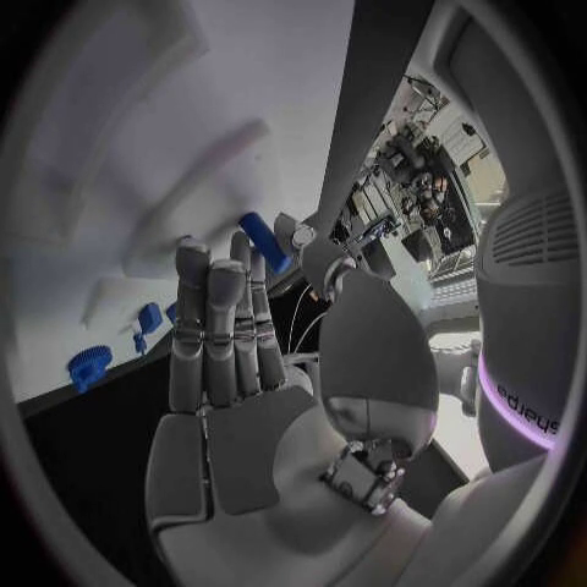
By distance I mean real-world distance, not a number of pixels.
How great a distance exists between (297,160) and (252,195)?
39 millimetres

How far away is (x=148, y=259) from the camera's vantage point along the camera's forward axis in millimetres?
83

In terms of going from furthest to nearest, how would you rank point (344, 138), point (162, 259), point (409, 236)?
point (409, 236)
point (344, 138)
point (162, 259)

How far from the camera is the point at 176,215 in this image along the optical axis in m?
0.07

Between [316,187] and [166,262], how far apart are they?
0.494ft

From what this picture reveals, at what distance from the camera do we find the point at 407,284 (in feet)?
8.91

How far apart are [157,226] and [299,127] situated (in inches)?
3.72

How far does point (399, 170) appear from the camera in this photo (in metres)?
1.48

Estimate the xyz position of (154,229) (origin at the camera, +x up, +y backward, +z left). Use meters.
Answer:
(0.028, -0.071, 0.076)

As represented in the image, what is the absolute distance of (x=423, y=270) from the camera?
99.15 inches

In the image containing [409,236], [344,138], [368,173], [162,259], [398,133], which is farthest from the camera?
[409,236]

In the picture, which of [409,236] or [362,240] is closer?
[362,240]

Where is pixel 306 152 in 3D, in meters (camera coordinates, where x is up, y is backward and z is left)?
(0.083, -0.104, -0.012)

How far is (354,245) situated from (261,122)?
122.2cm

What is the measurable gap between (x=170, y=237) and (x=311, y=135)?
10.6 cm

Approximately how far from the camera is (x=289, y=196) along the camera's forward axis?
143 millimetres

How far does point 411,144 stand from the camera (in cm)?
119.7

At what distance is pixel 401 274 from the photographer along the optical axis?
8.962 ft

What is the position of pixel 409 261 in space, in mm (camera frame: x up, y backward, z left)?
(478, -2616, -2276)

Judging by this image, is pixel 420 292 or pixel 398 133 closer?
pixel 398 133

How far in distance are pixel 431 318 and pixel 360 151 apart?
12.389 ft

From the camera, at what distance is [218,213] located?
0.10 m

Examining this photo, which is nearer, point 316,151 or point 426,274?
point 316,151
